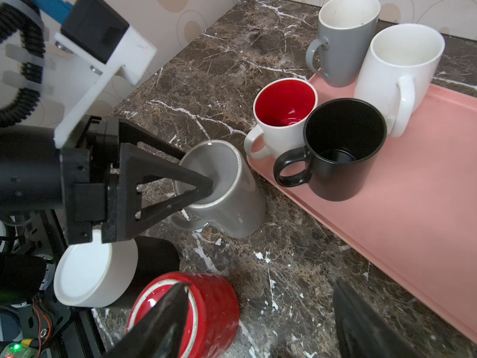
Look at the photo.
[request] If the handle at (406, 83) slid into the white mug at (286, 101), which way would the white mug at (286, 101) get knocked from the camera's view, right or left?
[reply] left
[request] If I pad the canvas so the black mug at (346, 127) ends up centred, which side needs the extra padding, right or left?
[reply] right
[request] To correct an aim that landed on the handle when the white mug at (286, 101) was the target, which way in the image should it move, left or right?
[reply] left
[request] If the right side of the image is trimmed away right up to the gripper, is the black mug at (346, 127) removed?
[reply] yes
